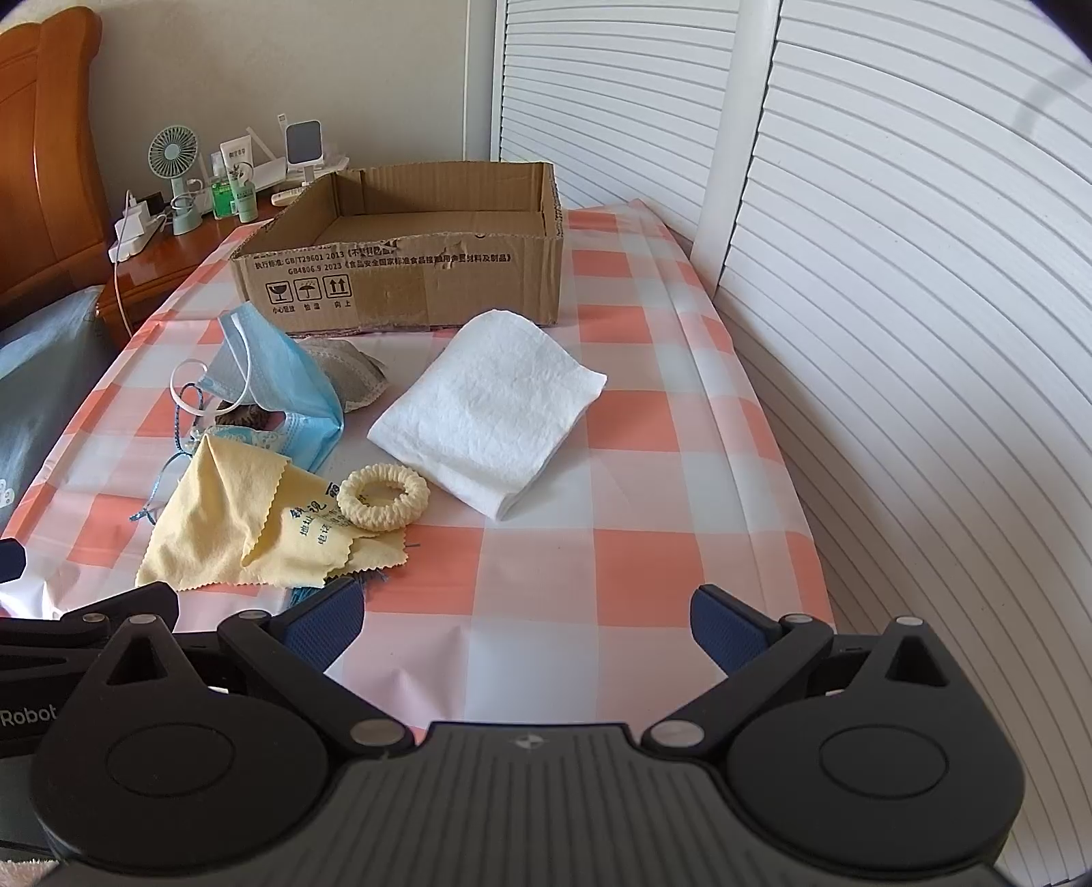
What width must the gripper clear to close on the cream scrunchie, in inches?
approx. 1.9 inches

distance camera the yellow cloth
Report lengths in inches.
approx. 9.4 inches

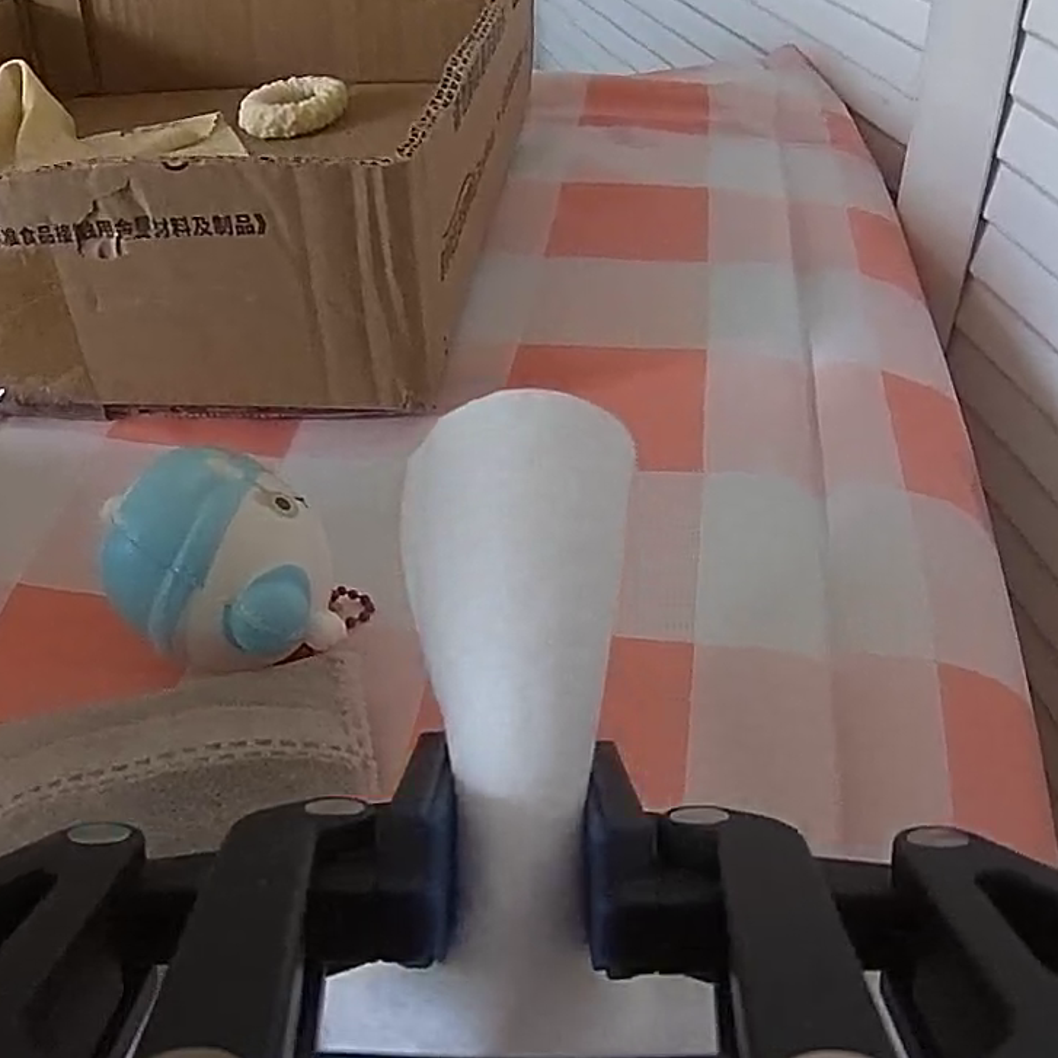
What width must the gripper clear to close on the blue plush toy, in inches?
approx. 1.9 inches

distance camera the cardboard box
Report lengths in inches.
approx. 10.3 inches

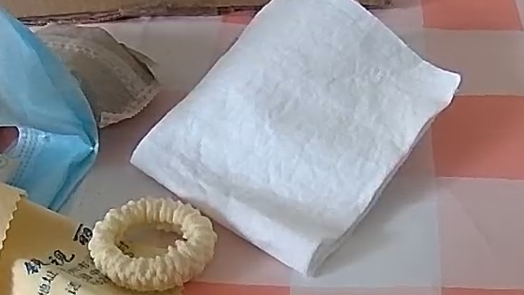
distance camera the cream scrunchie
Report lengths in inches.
approx. 9.7 inches

